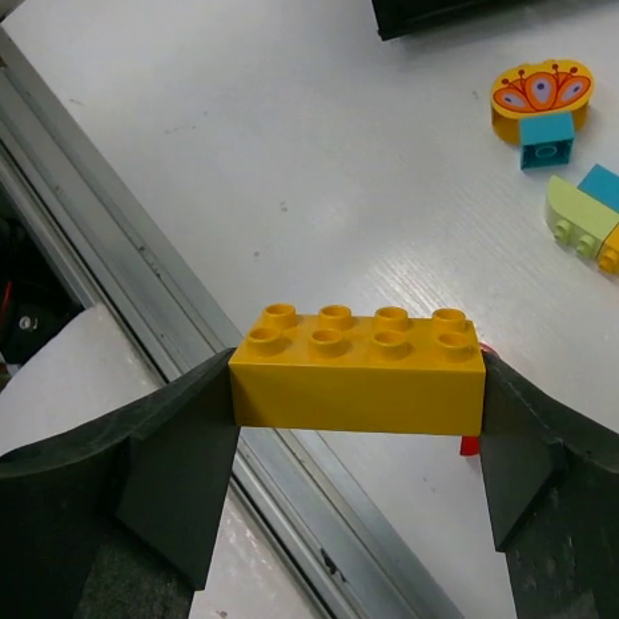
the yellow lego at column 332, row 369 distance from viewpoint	0.126 meters.
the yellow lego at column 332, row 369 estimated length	0.062 meters.
